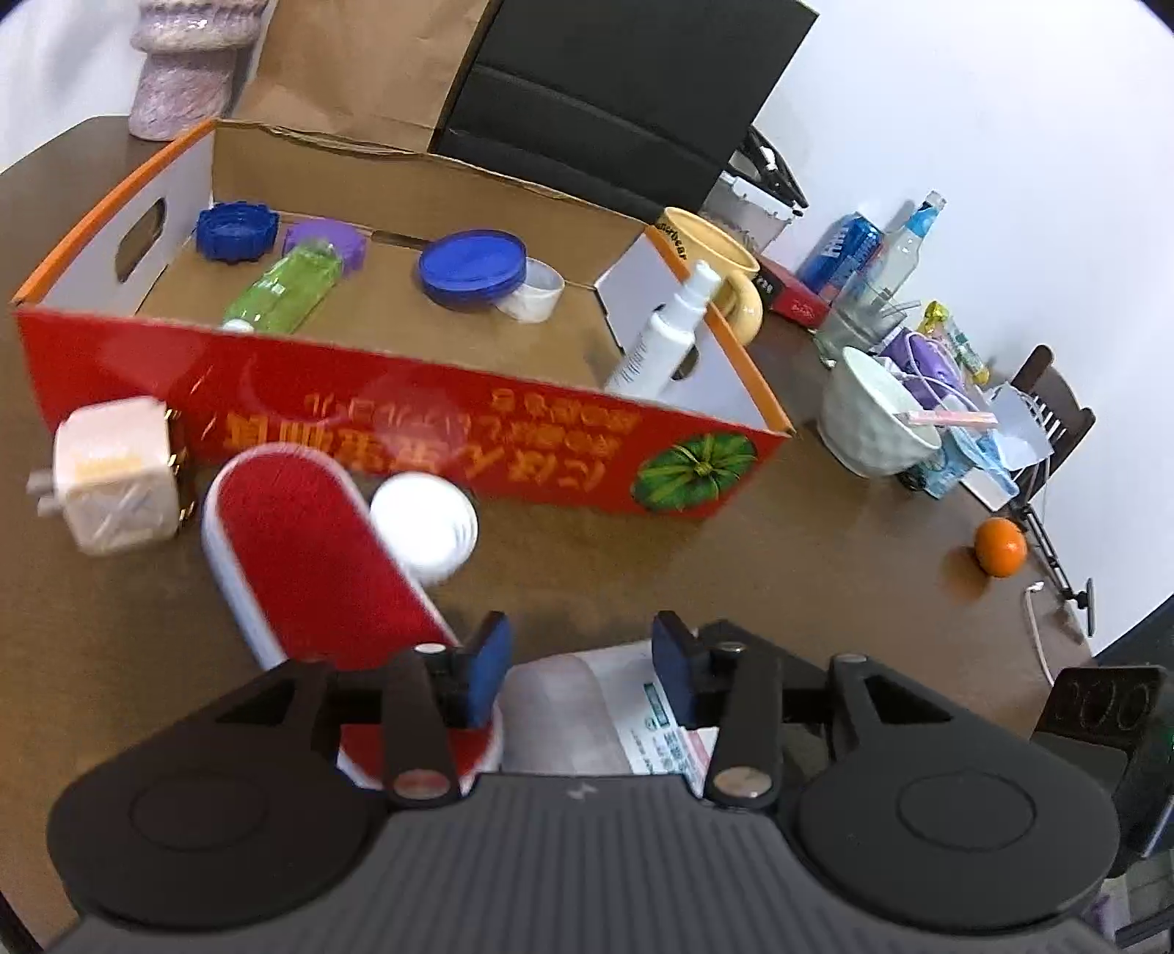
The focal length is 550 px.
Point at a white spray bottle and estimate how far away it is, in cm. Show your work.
Pixel: (650, 362)
Endpoints: (647, 322), (689, 349)
Size in pixels = sqrt((689 - 647)**2 + (349 - 322)**2) = 50 px
True size ~ 2.7 cm
Depth = focal length * true size / size in pixels = 550 * 2.7 / 50 = 29.7 cm
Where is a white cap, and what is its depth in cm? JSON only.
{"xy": [422, 514], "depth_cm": 19.3}
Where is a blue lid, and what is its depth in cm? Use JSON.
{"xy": [230, 230], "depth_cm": 24.0}
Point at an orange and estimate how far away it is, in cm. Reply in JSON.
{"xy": [1000, 548], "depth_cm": 43.4}
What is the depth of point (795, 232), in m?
0.64
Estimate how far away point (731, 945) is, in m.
0.03
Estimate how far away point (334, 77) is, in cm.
35.0
